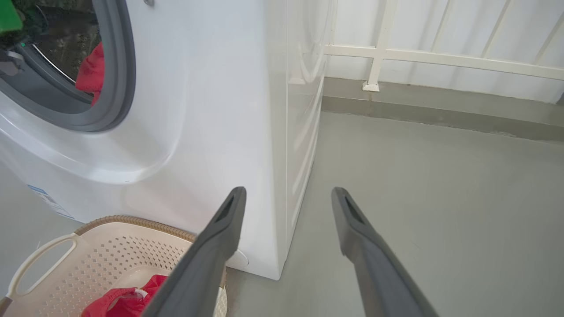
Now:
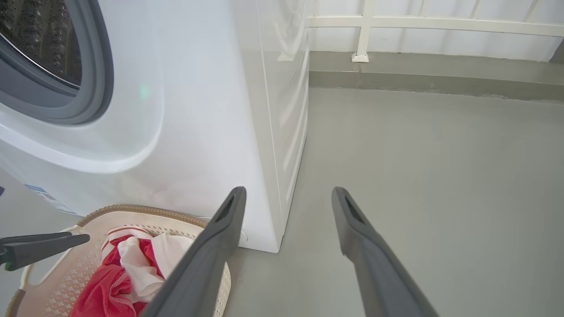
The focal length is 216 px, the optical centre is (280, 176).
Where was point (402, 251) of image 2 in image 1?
hidden
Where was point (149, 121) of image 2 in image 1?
[165, 136]
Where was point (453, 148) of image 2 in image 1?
[462, 182]
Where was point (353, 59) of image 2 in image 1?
[364, 87]
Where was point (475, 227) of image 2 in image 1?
[485, 267]
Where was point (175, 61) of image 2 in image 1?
[202, 81]
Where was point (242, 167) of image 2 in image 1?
[255, 191]
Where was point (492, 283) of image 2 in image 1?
out of view
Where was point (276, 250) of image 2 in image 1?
[277, 277]
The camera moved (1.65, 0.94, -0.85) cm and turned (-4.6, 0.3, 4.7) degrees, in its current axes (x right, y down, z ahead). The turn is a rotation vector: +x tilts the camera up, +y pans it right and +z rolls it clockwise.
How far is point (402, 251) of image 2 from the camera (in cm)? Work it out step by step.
In image 1: hidden, so can't triangulate
Estimated depth ≈ 45.3 cm
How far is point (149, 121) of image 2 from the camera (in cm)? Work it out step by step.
In image 1: (165, 136)
Lens distortion: small
With the camera's turn undone = (165, 136) rotated by (4.6, -0.3, -4.7) degrees = (158, 128)
Parallax in x = 158 − 149 = 9 px, too small to triangulate
Estimated depth ≈ 26.2 cm
